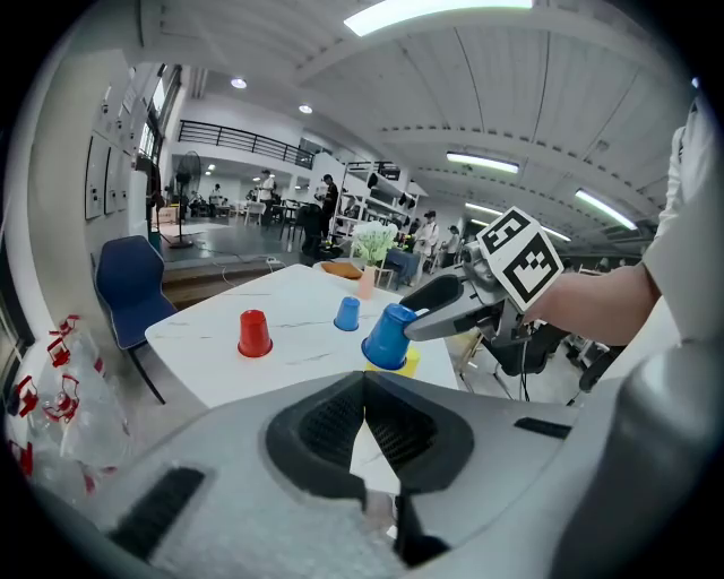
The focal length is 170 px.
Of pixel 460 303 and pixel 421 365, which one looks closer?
pixel 460 303

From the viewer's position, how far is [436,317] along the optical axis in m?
0.186

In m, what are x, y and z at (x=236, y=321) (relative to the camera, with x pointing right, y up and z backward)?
(-0.311, -0.084, -0.366)

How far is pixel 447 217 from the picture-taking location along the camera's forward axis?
488.1cm

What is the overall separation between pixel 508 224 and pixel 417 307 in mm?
166

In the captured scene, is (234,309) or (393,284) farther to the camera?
(393,284)

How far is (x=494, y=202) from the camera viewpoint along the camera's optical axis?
13.713 feet

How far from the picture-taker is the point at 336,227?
302.7 cm

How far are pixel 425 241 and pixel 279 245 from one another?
290.7 cm

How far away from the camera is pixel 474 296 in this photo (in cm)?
17.3

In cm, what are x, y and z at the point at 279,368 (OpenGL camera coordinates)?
(-15.8, -15.5, -29.2)

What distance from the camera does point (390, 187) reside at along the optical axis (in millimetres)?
3002

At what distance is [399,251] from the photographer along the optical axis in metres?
3.002

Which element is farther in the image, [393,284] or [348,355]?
[393,284]

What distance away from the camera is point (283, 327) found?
0.401m

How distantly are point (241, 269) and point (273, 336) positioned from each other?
2001 mm

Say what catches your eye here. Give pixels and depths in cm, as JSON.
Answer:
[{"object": "held blue cup", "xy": [388, 337], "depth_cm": 21.7}]

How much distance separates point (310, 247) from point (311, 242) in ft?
0.241
